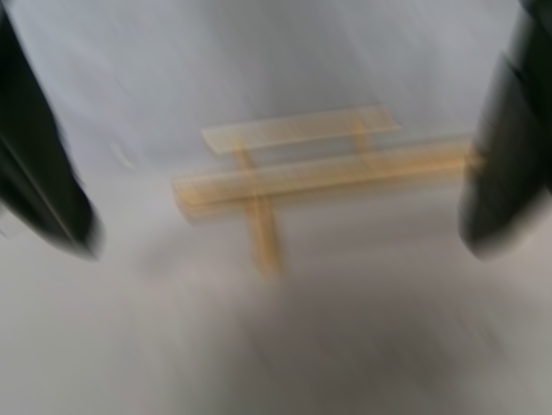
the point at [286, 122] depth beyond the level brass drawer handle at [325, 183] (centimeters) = 39.7
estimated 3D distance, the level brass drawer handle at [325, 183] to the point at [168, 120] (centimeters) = 42.2
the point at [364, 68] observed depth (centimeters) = 56.7
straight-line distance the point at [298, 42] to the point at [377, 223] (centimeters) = 40.7
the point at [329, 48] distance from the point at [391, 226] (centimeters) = 41.0
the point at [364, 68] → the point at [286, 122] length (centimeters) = 11.1
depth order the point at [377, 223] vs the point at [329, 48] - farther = point at [329, 48]
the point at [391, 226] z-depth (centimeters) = 20.1
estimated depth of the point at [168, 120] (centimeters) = 55.9
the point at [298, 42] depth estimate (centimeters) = 56.3
